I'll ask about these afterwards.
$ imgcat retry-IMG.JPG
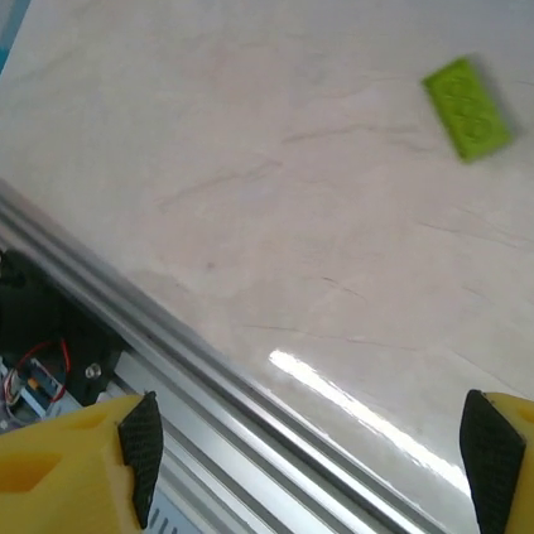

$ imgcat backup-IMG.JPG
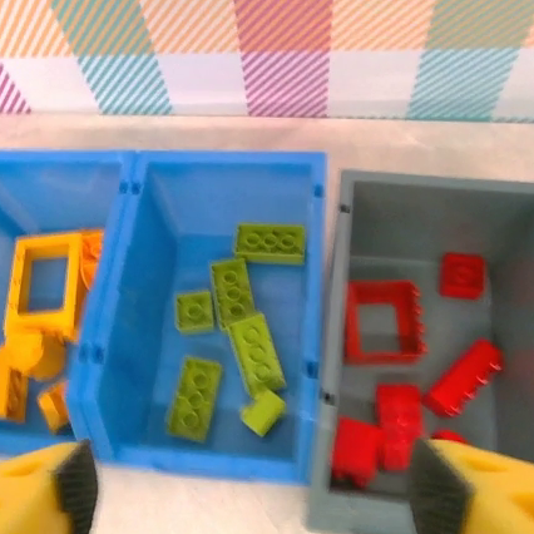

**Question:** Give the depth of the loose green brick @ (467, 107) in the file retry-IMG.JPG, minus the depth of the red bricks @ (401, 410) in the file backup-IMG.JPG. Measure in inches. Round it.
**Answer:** -3 inches

